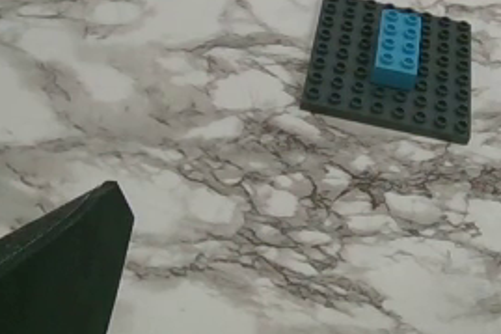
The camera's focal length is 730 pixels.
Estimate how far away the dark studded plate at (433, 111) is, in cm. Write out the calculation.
Actual size ~ 12.6 cm
Edges: (313, 49), (470, 85)
Size in the image = sqrt((470 - 313)**2 + (85 - 49)**2) = 161 px
Distance from the camera = focal length * actual size / size in the image = 730 * 12.6 / 161 = 57.1 cm
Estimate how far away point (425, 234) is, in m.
0.488
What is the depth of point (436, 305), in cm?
45.6
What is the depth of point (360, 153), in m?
0.521
